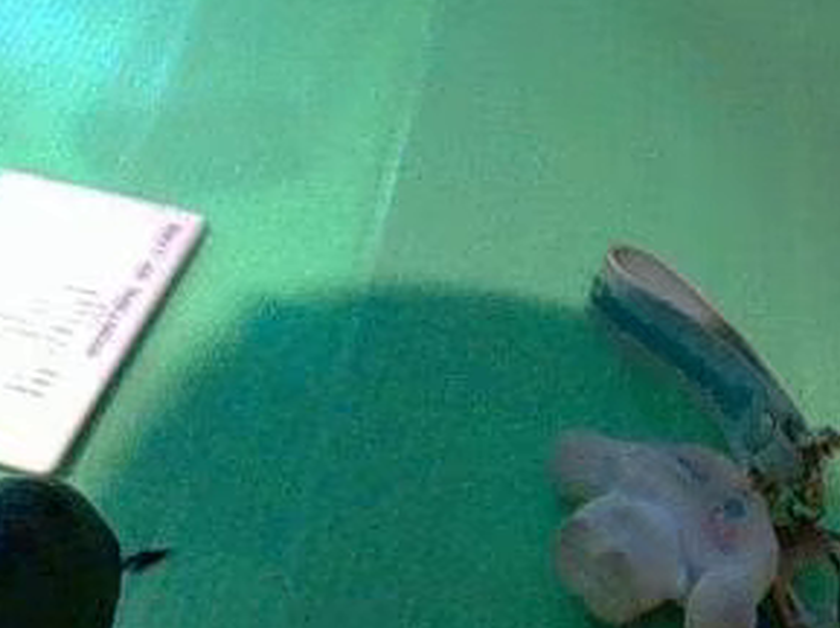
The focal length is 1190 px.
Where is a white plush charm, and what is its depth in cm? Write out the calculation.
Pixel: (672, 530)
Endpoints: (575, 512), (771, 579)
Apparent size = √((771 - 575)² + (579 - 512)²) = 207 px
Physical size ≈ 3.7 cm
Depth = focal length · physical size / apparent size = 1190 · 3.7 / 207 = 21.3 cm
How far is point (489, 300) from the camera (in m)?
0.282
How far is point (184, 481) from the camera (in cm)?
24.3
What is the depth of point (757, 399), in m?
0.241
